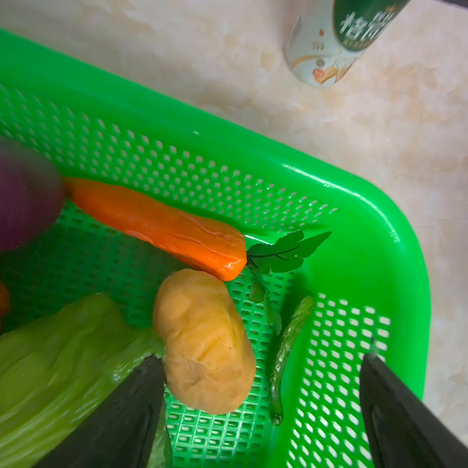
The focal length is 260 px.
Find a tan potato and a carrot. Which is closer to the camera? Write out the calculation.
Tan potato: at (209, 364), depth ≈ 15.1 cm
Carrot: at (201, 241), depth ≈ 18.2 cm
Comparison: 15.1 < 18.2
Closer to the camera: tan potato
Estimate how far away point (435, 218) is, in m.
0.292
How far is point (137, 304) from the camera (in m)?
0.200
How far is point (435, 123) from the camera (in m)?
0.306
